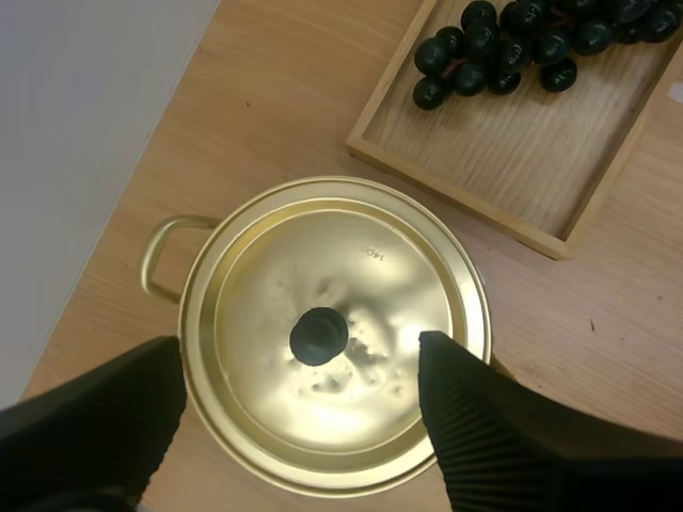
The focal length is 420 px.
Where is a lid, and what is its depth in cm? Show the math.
Pixel: (352, 277)
Edge pixels: (252, 473), (406, 195)
Size in pixels = sqrt((406 - 252)^2 + (473 - 195)^2) = 318 px
Physical size: about 17.2 cm
Depth = focal length * physical size / size in pixels = 420 * 17.2 / 318 = 22.7 cm
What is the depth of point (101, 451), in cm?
8.2
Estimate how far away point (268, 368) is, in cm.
22.9
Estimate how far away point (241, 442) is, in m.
0.228
